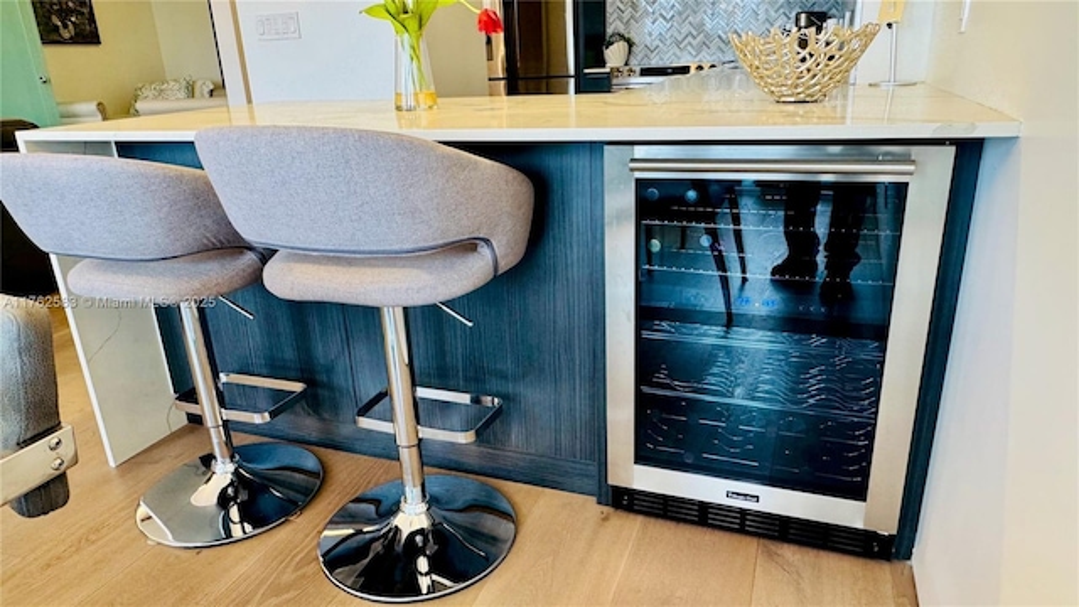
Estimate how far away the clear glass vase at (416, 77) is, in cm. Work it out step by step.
Edges: (404, 37), (404, 111)
Real size ~ 20.1 cm
Size in the image = 111 - 37 = 74 px
Focal length ~ 690 px
Depth = focal length * real size / size in the image = 690 * 20.1 / 74 = 187.4 cm
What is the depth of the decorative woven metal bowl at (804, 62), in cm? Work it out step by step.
Edges: (728, 38), (880, 29)
Real size ~ 30.0 cm
Size in the image = sqrt((880 - 728)**2 + (38 - 29)**2) = 152 px
Depth = focal length * real size / size in the image = 690 * 30.0 / 152 = 136.2 cm
